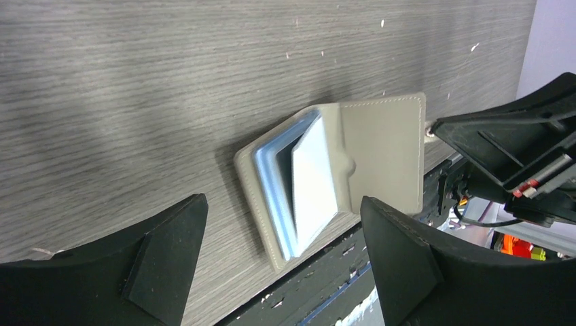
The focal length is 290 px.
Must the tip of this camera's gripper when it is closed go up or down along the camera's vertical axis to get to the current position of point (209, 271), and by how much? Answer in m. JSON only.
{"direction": "down", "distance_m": 0.054}

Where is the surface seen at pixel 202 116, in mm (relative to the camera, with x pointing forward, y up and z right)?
(168, 27, -49)

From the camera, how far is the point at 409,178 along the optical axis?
22.2 centimetres

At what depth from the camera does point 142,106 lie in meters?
0.146

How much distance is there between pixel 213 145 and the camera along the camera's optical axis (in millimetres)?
177

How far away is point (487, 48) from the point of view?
43.9 cm

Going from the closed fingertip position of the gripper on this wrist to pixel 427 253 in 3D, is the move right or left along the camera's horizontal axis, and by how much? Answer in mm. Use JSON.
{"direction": "right", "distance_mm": 41}

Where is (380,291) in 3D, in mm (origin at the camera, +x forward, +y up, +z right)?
(118, -52, 38)

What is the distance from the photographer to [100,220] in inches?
5.71

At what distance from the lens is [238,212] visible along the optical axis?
0.662 ft

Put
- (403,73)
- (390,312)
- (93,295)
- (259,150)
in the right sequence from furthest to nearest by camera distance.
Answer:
(403,73)
(259,150)
(390,312)
(93,295)

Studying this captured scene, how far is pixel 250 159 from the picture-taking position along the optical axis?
18.9cm

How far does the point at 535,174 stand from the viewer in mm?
242

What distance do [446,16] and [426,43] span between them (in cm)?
5.1

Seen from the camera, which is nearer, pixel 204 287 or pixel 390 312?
pixel 390 312

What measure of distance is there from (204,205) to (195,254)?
0.96 inches

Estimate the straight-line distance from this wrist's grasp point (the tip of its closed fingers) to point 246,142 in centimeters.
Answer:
5.8

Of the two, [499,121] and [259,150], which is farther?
[499,121]

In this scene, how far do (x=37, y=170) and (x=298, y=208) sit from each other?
0.474 ft

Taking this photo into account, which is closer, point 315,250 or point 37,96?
point 37,96

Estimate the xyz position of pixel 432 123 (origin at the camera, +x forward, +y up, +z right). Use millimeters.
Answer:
(264, 36, 130)

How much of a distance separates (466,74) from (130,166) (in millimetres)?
443

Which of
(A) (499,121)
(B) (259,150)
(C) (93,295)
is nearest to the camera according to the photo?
(C) (93,295)

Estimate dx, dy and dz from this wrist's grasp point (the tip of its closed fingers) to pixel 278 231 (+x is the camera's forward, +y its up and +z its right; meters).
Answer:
(0.058, -0.029, -0.003)

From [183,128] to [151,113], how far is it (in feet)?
0.060

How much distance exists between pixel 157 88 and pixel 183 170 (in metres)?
0.047

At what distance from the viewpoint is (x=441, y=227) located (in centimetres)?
48.5
